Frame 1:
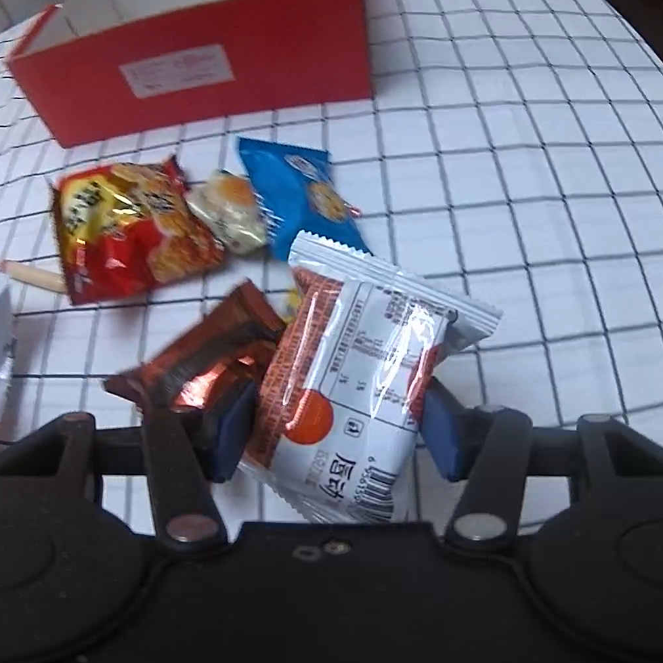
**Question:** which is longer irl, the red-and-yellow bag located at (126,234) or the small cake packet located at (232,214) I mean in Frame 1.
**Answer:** red-and-yellow bag

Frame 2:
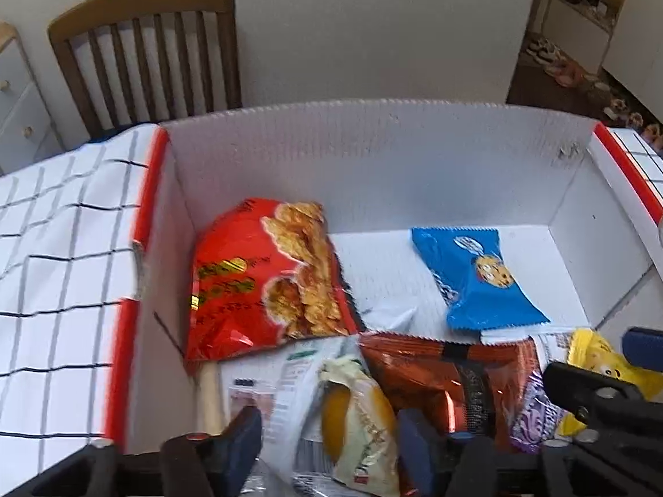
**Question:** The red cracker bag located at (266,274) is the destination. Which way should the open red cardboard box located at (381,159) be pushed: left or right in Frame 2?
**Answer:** left

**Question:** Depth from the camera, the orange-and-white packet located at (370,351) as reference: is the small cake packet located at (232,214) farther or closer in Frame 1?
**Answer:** farther

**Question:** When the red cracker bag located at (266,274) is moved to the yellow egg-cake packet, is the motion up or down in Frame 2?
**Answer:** down

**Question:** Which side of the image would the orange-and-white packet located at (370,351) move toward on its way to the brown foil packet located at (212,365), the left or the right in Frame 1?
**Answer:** left

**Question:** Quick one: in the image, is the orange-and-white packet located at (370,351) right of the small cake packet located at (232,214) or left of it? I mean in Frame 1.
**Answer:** right

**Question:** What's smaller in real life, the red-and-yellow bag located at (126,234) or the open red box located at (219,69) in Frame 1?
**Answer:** red-and-yellow bag

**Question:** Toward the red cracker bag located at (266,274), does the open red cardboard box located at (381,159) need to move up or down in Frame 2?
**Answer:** down

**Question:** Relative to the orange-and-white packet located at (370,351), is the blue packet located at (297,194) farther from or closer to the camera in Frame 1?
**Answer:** farther

